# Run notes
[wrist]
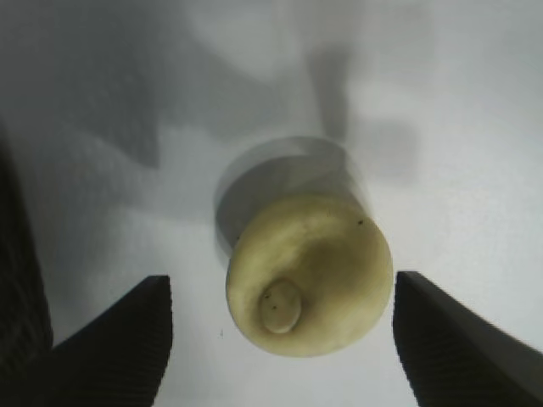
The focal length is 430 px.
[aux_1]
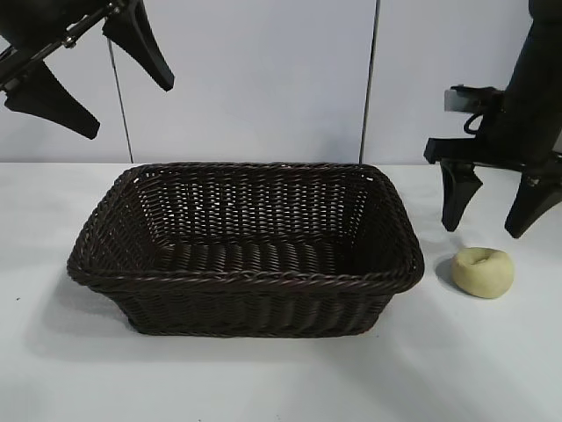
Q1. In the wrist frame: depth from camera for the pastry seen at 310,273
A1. roughly 163 millimeters

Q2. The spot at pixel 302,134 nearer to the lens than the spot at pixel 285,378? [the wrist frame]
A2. yes

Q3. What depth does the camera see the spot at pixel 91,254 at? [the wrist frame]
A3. roughly 192 millimeters

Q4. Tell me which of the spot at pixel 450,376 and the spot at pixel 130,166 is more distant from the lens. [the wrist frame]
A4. the spot at pixel 130,166

